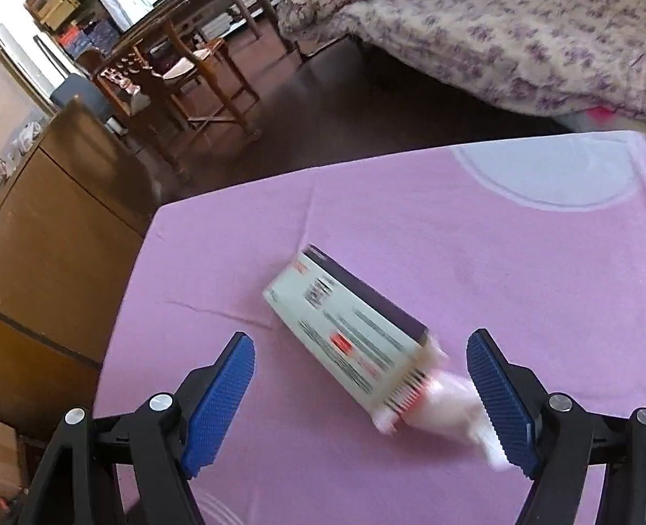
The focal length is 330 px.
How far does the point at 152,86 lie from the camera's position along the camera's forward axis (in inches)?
38.62

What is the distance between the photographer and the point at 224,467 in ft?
0.552

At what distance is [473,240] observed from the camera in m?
0.170

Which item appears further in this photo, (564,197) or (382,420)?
(564,197)

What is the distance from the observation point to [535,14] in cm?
54.3

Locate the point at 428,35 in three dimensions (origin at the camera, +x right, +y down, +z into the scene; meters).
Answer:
(0.236, -0.539, 0.615)

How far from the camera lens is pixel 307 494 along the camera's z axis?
142mm

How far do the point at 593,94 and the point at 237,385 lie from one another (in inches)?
23.65

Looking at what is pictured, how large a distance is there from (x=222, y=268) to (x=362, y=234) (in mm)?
115

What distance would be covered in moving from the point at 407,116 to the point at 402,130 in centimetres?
7.2

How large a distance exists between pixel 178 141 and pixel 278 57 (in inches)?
31.08

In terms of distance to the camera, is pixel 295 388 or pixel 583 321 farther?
pixel 295 388

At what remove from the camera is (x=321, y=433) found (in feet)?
0.511

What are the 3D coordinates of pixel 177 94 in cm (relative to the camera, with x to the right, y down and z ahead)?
(-119.7, -129.8, 218.2)

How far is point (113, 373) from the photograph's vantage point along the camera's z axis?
0.260 m

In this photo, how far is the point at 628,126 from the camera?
31.3cm

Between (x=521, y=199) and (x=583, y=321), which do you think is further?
(x=521, y=199)
